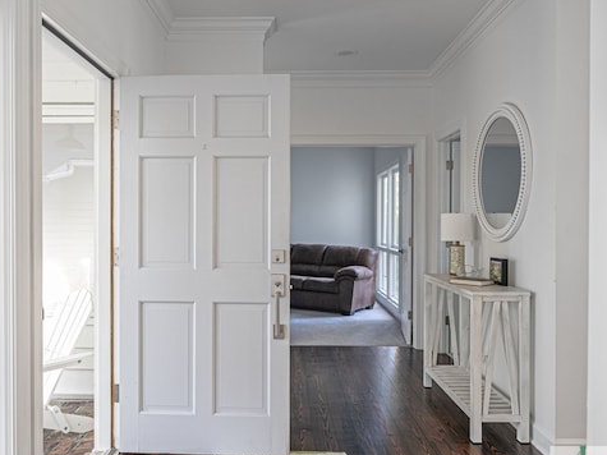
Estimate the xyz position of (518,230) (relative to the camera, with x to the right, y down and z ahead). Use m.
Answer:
(1.29, 0.02, 3.43)

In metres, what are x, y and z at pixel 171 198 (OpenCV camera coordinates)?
(-0.69, -0.15, 2.87)

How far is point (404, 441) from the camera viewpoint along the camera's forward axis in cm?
313

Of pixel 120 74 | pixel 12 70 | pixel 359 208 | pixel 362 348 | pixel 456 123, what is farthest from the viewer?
pixel 359 208

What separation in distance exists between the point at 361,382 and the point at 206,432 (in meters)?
1.70

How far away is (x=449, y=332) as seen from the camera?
5.04 metres

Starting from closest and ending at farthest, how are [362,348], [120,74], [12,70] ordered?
[12,70]
[120,74]
[362,348]

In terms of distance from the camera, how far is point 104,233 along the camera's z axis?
9.57ft

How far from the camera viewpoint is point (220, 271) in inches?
113

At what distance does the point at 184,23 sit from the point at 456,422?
3.17 metres

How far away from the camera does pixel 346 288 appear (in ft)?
24.5

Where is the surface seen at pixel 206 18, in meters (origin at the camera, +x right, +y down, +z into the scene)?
(-0.67, -1.43, 3.76)

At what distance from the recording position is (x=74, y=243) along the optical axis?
3715 mm

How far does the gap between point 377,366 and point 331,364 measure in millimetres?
392

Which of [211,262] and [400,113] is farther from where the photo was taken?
[400,113]

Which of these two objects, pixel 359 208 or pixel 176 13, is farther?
pixel 359 208

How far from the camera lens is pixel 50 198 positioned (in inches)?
146

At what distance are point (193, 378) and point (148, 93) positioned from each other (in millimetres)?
1508

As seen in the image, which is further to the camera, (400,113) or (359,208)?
(359,208)

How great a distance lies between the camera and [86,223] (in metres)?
3.72

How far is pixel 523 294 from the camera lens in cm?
320

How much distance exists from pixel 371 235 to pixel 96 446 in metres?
6.86

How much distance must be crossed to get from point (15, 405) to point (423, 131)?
14.4 ft
